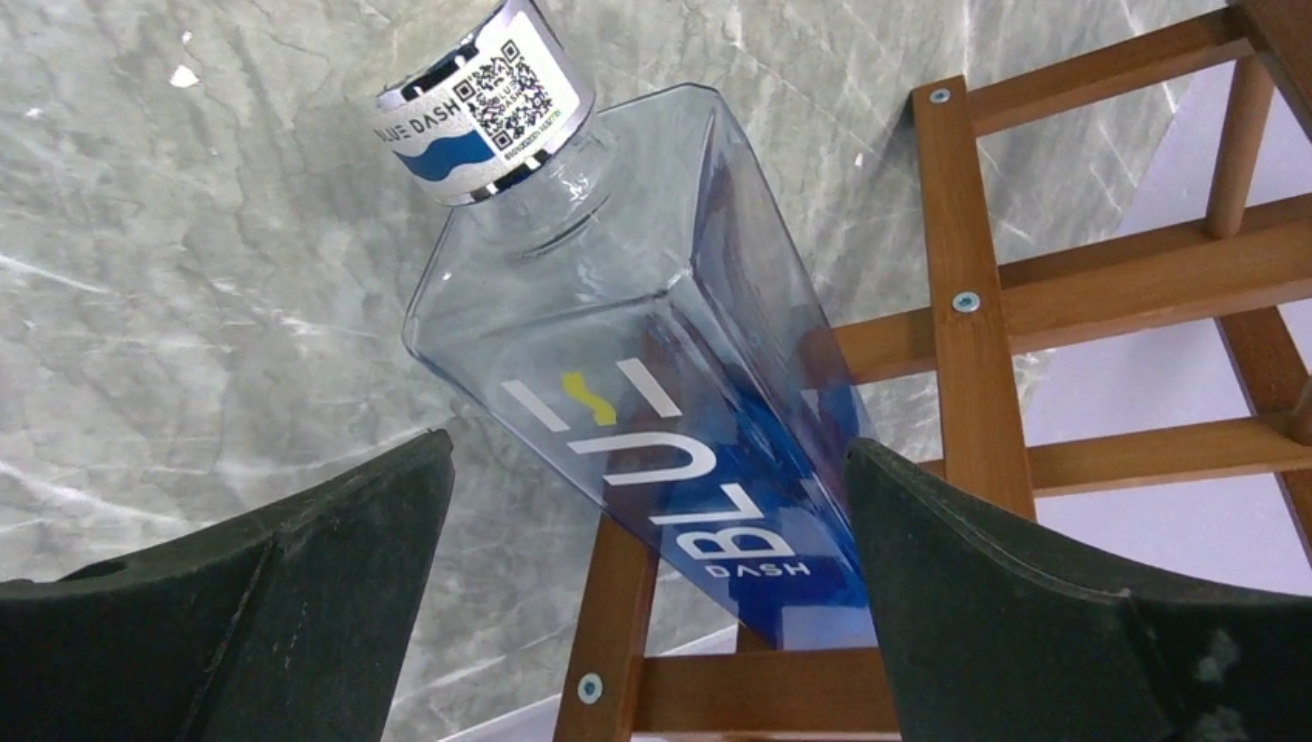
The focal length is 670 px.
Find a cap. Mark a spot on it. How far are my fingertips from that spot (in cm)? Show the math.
Where the fingertips would meet: pixel (642, 452), depth ≈ 14.9 cm
Cap: pixel (485, 108), depth ≈ 9.4 cm
Ahead = object depth - fingertip depth = 9.4 - 14.9 = -5.5 cm
Right of the fingertips ≈ -2.0 cm
Down from the fingertips ≈ -5.5 cm
Distance = √(ahead² + right² + down²) = √((-5.5)² + (-2.0)² + (-5.5)²) = 8.0 cm
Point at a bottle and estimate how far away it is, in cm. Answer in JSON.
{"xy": [616, 316], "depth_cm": 10.5}
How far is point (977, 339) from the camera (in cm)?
19.2
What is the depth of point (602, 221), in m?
0.109
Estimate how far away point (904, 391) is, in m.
0.367
